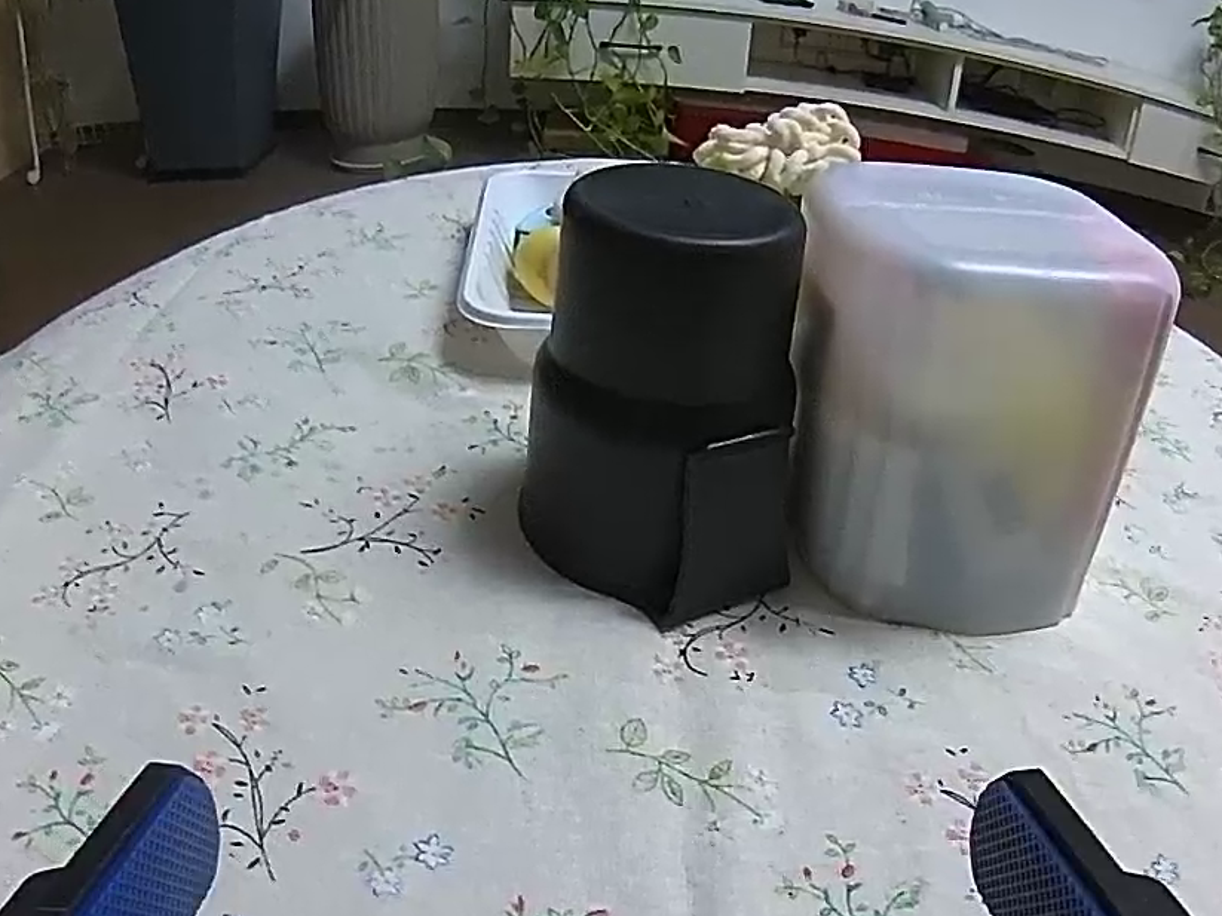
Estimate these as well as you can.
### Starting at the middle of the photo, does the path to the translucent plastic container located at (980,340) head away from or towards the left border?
Away from

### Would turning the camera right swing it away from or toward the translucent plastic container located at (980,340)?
Toward

